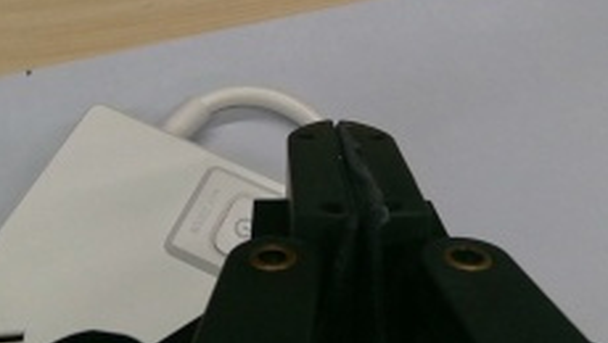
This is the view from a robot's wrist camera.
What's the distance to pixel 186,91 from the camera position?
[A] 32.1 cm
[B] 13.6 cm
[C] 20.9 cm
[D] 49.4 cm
C

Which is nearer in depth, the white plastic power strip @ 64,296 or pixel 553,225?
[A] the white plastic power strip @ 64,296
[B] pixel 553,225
A

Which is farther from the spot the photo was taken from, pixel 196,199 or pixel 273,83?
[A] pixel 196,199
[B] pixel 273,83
B

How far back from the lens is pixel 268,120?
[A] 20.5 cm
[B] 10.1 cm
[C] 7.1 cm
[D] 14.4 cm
A

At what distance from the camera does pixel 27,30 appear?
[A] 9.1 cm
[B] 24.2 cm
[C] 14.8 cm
B

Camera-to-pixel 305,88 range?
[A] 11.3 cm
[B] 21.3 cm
B

